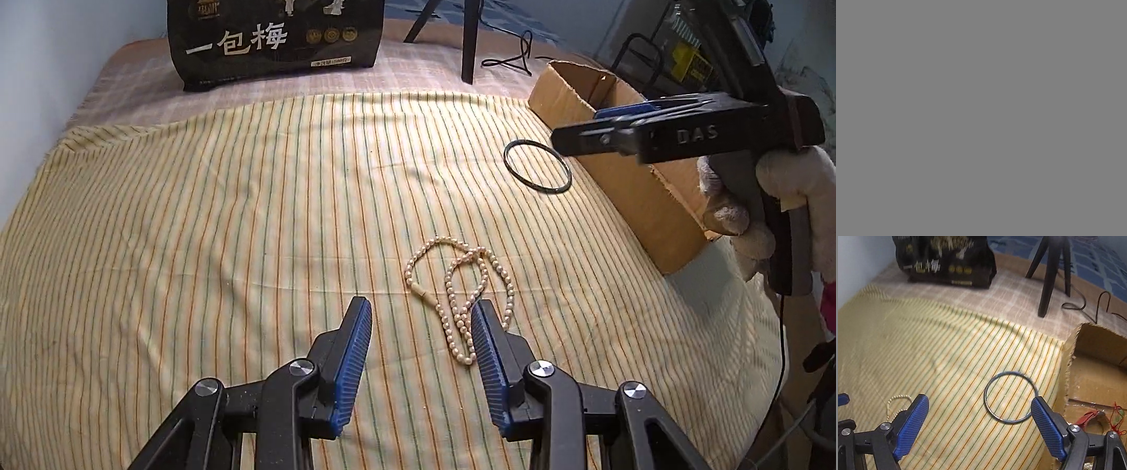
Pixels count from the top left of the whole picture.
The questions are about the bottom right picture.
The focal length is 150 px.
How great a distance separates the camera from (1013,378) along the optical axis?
0.654 ft

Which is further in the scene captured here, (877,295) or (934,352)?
(877,295)

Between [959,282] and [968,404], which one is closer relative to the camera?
[968,404]

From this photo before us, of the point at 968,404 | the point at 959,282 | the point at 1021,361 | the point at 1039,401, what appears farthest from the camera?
the point at 959,282

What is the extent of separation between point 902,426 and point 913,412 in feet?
0.049

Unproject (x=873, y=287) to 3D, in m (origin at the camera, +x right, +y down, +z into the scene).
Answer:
(-0.335, -0.205, 0.344)

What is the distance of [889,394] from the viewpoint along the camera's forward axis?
0.638 feet

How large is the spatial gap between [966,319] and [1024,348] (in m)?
0.108

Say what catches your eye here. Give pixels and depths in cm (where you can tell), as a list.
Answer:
- bangle (1010, 397)
- red cord (1116, 420)
- box (1100, 380): 17.8 cm
- red strap (1088, 417): 13.9 cm

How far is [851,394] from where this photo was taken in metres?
0.193

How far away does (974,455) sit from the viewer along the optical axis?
152mm

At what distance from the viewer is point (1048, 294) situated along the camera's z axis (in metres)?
0.239

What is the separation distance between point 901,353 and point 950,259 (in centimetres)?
20.6

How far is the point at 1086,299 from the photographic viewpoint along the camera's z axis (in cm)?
28.0

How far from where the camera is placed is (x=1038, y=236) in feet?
1.805

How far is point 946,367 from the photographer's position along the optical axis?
0.212 metres

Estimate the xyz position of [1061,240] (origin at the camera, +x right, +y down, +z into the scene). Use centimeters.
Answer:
(12.9, -18.2, 17.0)

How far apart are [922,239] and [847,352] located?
0.294 metres
